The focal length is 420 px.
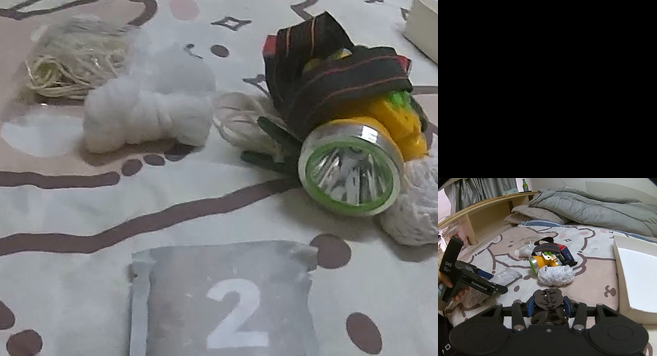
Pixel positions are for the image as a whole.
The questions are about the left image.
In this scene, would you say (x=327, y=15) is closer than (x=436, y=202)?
No

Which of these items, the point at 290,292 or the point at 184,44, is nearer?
the point at 290,292

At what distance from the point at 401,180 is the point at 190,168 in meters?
0.111

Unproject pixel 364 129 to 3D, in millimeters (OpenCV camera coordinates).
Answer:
(65, -24, 180)

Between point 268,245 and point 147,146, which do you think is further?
point 147,146

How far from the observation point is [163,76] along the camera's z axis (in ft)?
0.793

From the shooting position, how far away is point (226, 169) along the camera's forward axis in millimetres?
230

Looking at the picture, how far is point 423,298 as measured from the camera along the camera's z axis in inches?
6.93

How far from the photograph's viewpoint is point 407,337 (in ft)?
0.526

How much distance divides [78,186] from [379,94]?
0.160 meters

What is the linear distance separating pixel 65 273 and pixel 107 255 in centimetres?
2.0

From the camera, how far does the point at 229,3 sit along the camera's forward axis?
1.332 feet

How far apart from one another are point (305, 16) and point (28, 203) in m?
0.333

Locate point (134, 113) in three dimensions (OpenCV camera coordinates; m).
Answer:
(-0.045, -0.036, 0.221)

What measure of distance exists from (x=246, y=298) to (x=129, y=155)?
0.402 feet

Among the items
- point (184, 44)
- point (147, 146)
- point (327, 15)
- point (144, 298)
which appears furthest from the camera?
point (184, 44)

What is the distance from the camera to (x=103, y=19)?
0.372 meters

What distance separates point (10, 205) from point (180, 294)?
0.360ft

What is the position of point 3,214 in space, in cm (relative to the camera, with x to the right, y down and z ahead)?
(-10.7, 1.4, 18.8)

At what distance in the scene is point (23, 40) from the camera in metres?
0.341

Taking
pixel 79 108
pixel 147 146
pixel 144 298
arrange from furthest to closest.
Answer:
pixel 79 108 > pixel 147 146 > pixel 144 298

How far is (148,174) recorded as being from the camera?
0.725 feet

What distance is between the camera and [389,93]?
196 mm
